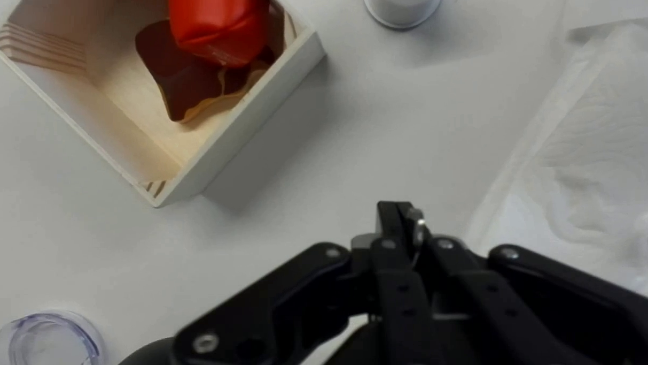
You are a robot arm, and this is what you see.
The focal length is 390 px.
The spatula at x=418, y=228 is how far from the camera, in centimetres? 14.2 cm
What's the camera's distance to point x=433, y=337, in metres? 0.079 m
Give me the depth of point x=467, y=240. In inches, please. 10.3 in
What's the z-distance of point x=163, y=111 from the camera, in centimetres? 27.0 cm
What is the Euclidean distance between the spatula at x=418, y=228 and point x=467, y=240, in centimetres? 13.8 cm
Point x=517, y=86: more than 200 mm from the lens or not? yes
